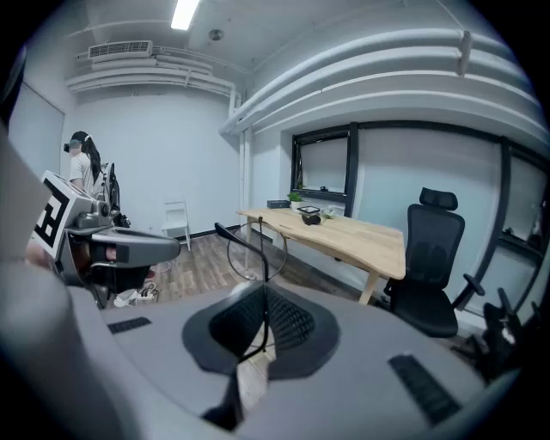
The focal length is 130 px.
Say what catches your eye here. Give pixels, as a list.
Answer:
- glasses (254,249)
- case (312,218)

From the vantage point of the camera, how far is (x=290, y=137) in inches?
70.57

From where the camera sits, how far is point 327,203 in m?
1.676

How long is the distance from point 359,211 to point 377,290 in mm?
921

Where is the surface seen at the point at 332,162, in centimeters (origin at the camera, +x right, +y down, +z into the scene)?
(85.3, -77.7, 158.7)

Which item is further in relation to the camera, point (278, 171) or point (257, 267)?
point (278, 171)

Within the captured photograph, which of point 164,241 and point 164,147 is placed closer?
point 164,241

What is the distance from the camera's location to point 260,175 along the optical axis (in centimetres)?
220.4

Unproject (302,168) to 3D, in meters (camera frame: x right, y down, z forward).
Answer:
(0.544, -0.830, 1.996)

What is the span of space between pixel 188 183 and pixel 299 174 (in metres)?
1.896

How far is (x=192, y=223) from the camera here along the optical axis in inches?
87.49

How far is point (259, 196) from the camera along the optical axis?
232.9 cm

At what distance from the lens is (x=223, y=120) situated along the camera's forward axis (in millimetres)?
2068

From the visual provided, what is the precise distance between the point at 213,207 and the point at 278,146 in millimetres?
1614

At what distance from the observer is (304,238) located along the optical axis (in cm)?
75.3

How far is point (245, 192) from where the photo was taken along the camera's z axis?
2285 mm

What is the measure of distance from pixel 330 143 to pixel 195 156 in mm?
2163
